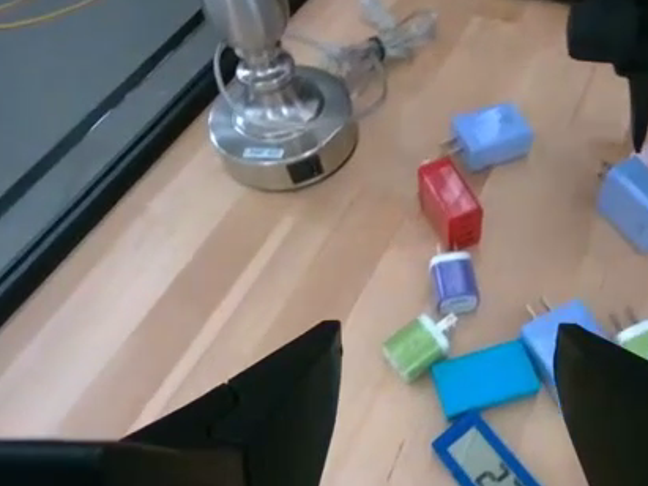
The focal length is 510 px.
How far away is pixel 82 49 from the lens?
7.393 ft

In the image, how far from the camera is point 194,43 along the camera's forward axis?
7.115 ft

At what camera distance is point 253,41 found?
0.38 metres

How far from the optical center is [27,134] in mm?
1997

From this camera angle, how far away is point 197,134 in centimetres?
51.0

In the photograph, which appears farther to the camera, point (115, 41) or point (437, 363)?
point (115, 41)

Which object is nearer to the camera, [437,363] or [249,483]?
[249,483]

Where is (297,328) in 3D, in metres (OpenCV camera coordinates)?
(-0.018, 0.062, 0.373)

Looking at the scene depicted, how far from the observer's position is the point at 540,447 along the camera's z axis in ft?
0.96

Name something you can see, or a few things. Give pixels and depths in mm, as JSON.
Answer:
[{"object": "green plug", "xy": [418, 346], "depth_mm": 317}]

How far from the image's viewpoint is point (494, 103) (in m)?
0.46

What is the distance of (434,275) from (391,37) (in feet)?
0.91

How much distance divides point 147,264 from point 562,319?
1.043ft

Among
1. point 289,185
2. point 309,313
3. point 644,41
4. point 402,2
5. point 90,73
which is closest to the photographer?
point 644,41

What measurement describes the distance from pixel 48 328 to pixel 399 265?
0.27m

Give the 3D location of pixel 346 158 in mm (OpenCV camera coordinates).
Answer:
(21, -74, 452)

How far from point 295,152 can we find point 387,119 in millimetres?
105

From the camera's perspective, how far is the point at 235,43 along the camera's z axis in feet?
1.27
